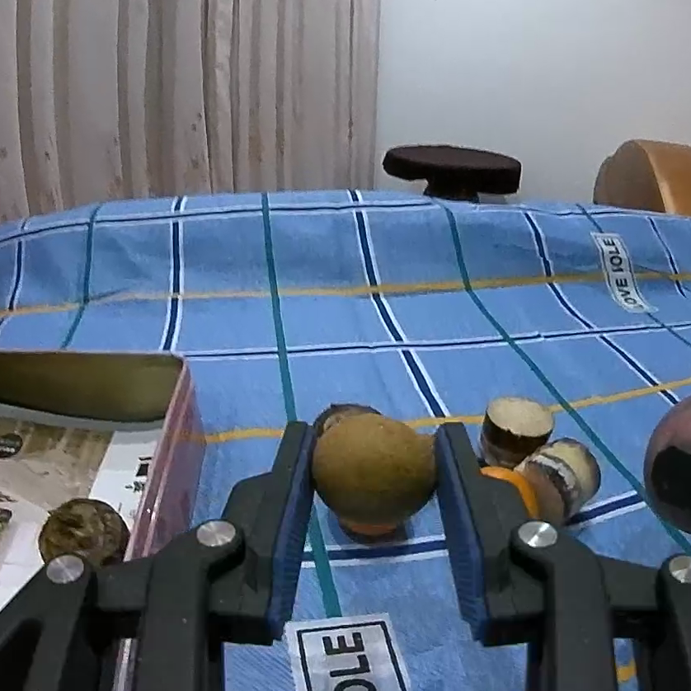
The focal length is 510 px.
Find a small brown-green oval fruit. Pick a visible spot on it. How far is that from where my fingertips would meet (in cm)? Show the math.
Where the fingertips would meet: at (369, 440), depth ≈ 13.1 cm
Small brown-green oval fruit: at (372, 470), depth ≈ 10.3 cm
Forward = object depth - fingertip depth = 10.3 - 13.1 = -2.8 cm
Right of the fingertips ≈ 0.1 cm
Down from the fingertips ≈ -0.1 cm
Straight-line distance = √(forward² + right² + down²) = √((-2.8)² + 0.1² + (-0.1)²) = 2.8 cm
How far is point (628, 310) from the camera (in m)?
0.40
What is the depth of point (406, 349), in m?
0.33
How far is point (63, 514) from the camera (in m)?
0.15
